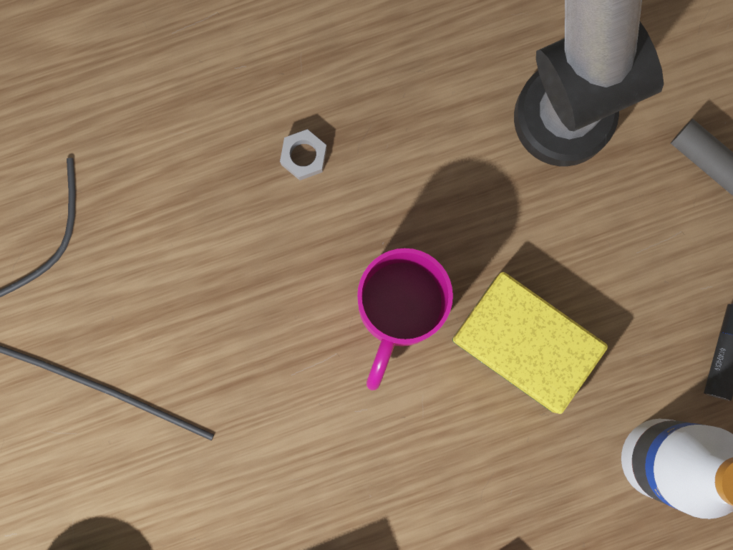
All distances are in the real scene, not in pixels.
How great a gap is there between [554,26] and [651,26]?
0.246 feet

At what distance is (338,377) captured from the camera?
1018 mm

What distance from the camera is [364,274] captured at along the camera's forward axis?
93.2 cm

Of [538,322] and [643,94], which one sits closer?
[643,94]

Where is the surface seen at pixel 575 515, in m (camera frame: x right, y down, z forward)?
(0.157, 0.180, 1.011)

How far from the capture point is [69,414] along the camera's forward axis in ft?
3.334

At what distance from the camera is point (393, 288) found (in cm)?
101.9

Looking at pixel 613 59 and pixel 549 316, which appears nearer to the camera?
pixel 613 59

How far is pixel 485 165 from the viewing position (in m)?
1.030

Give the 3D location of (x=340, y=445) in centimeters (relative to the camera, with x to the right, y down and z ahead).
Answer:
(-2.0, 12.8, 101.5)

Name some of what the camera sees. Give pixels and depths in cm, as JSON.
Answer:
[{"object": "sponge", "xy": [530, 343], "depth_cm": 98.3}]

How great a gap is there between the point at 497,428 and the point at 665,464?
0.171 meters

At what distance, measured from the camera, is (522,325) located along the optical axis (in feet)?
3.229

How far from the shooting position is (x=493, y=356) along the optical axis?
982 mm

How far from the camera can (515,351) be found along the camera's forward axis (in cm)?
98.3

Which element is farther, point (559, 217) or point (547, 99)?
point (559, 217)

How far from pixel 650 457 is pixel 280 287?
30.3 cm

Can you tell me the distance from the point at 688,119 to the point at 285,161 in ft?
1.019
